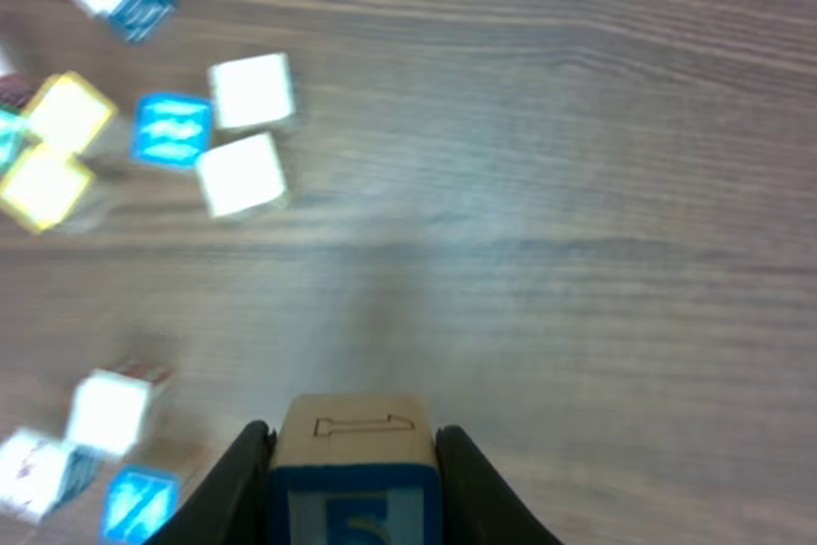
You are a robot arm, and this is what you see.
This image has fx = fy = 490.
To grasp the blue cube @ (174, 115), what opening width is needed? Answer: 3.5 centimetres
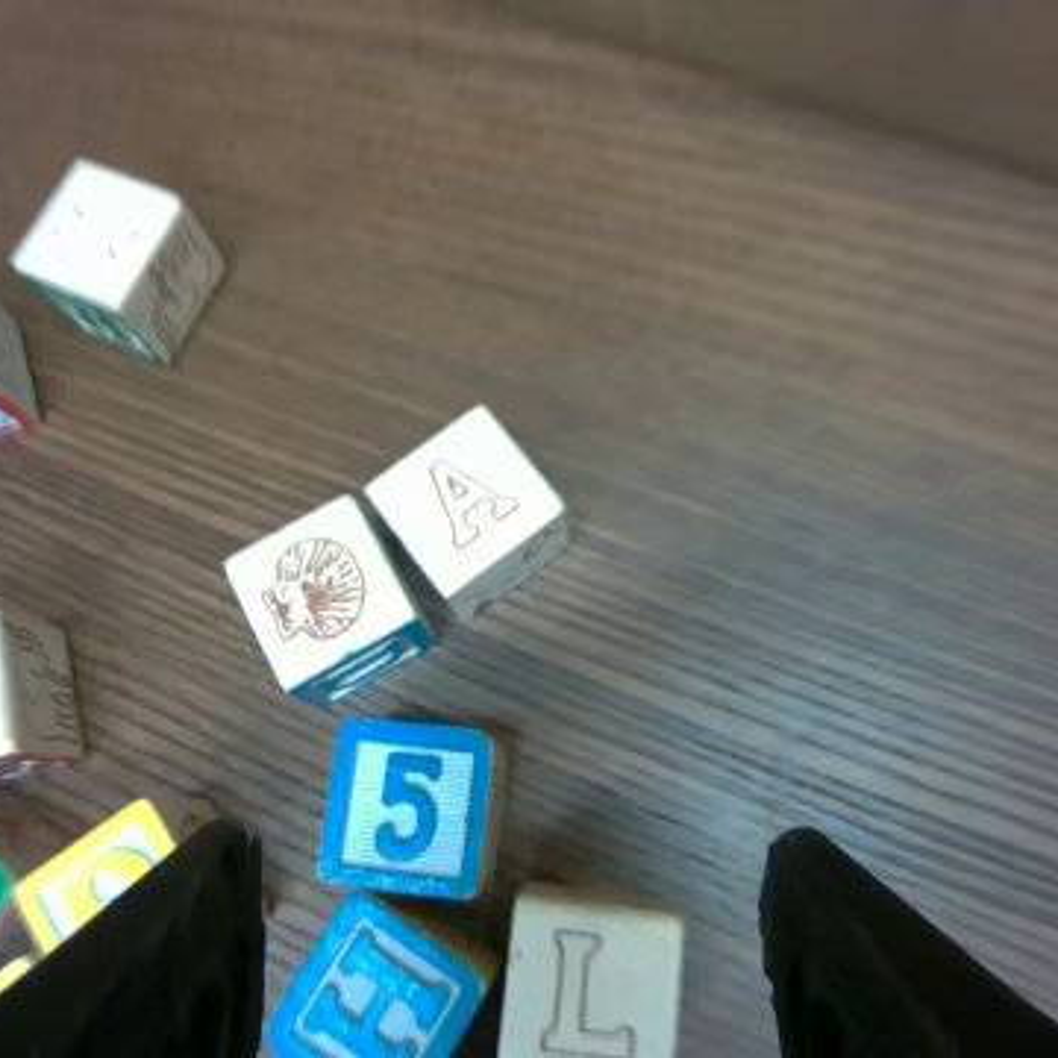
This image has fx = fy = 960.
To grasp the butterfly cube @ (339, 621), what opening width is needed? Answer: 3.0 centimetres
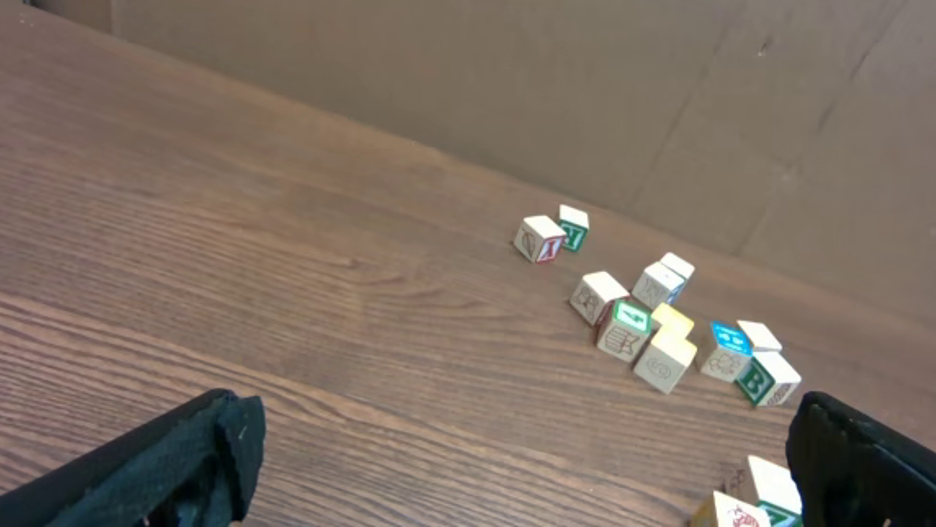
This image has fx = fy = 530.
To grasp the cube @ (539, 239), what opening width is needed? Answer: 4.0 centimetres
